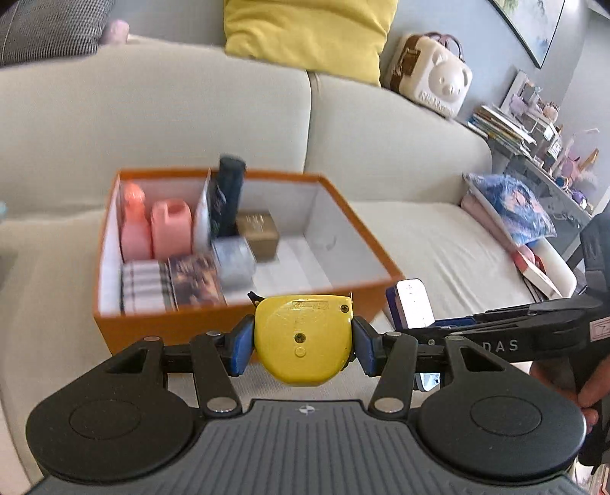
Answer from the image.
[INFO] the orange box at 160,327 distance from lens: 178 millimeters
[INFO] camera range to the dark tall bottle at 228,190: 321 millimeters
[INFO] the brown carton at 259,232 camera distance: 369 millimeters
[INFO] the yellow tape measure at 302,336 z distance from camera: 120 millimeters
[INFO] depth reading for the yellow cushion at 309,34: 465 millimeters
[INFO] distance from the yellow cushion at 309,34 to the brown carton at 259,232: 450 millimeters
